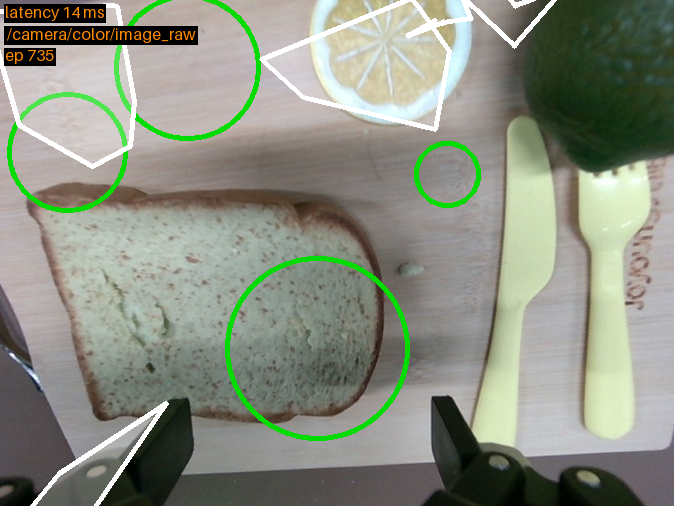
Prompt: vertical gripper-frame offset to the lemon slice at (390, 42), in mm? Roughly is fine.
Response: Up 138 millimetres.

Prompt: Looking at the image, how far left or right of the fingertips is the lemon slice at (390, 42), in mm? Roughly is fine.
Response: Right 29 millimetres.

